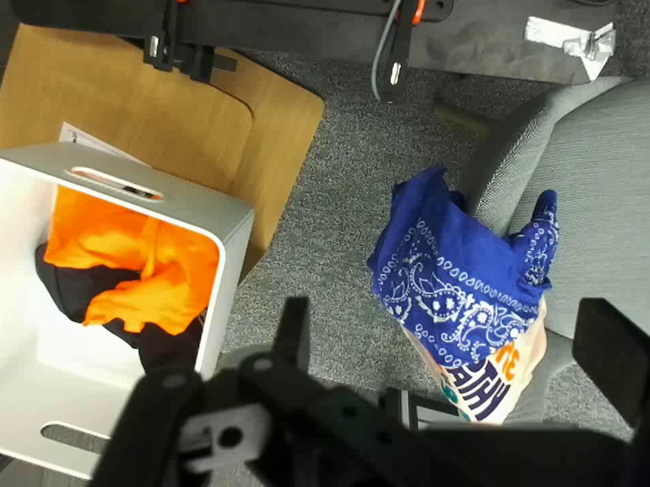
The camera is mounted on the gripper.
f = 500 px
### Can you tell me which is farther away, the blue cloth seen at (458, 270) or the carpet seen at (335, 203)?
Of the pair the blue cloth seen at (458, 270) and the carpet seen at (335, 203), the one farther out is the carpet.

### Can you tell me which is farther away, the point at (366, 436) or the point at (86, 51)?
Of the pair the point at (366, 436) and the point at (86, 51), the one farther out is the point at (86, 51).

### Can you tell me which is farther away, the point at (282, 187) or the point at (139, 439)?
Of the pair the point at (282, 187) and the point at (139, 439), the one farther out is the point at (282, 187).

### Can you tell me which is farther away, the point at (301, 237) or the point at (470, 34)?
Of the pair the point at (301, 237) and the point at (470, 34), the one farther out is the point at (301, 237).

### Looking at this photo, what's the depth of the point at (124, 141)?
The photo places the point at (124, 141) at a depth of 67.0 cm.

